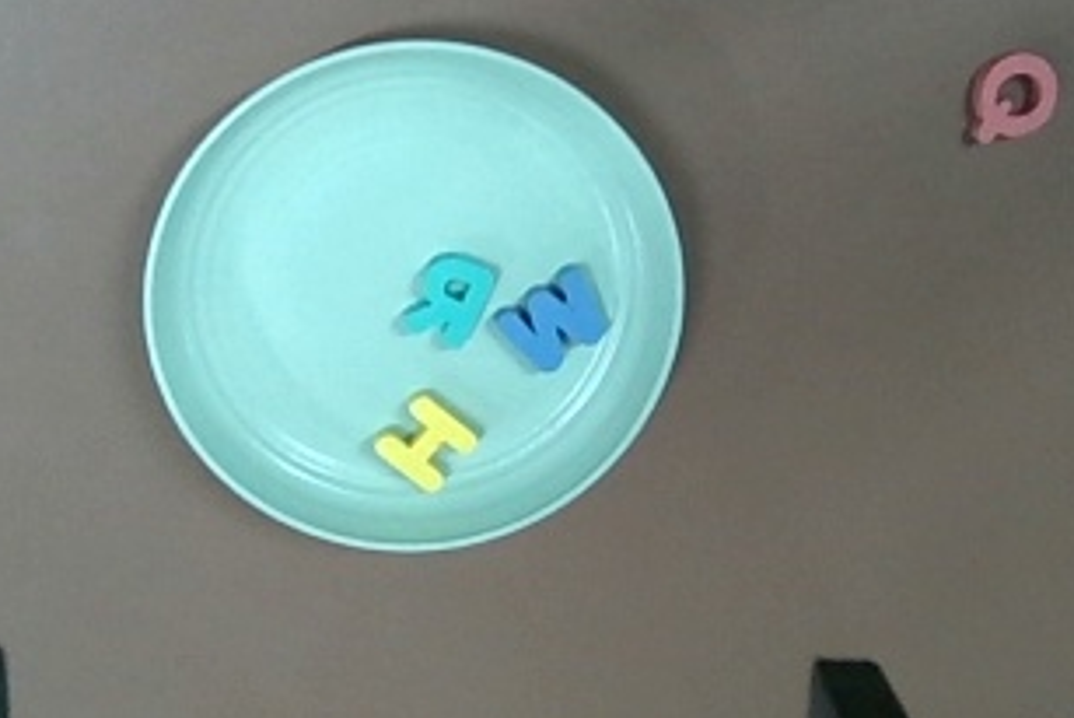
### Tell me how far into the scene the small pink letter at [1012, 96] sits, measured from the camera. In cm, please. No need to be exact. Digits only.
53

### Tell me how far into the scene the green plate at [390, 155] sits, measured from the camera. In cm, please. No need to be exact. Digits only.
51

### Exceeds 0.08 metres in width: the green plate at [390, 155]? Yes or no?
yes

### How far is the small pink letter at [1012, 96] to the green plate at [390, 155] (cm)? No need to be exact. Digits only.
25

